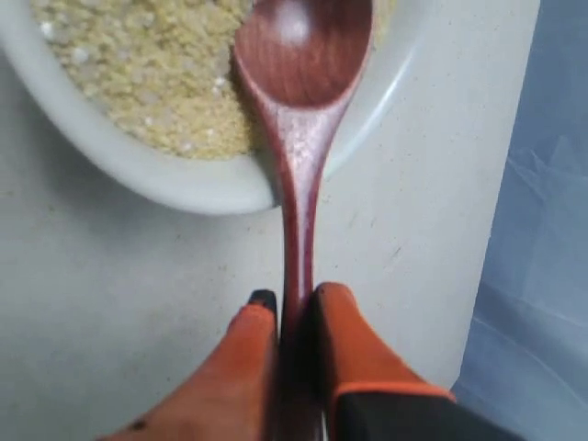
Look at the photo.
Of the yellow-tan grain @ (146, 73) and the wooden spoon @ (304, 101), the more remote from the camera is the wooden spoon.
Of the two, point (269, 306) and point (491, 324), the one nearest the camera is point (269, 306).
Point (383, 300) and point (34, 107) are 298 mm apart.
From the lens, the white bowl @ (175, 179) is about 101 mm away.
In the real scene, the yellow-tan grain @ (146, 73) and the wooden spoon @ (304, 101) are separated by 40 mm, point to point.
Point (228, 186) is at a depth of 114 mm.
Of point (195, 46) and point (34, 107), the one with the larger depth is point (34, 107).
